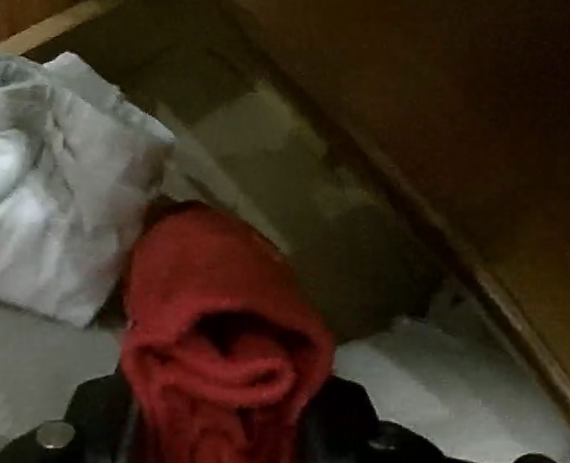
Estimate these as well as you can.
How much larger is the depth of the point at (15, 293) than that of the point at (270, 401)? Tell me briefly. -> The point at (15, 293) is 6 centimetres farther back.
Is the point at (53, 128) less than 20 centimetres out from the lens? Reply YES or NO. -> YES
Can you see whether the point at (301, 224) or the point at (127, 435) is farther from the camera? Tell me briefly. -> My answer is the point at (301, 224).
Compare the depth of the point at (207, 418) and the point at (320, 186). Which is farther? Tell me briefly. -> Probably the point at (320, 186).
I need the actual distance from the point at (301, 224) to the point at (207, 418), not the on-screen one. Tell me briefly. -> Around 16 centimetres.
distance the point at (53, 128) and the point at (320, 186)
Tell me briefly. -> My estimate is 14 centimetres.
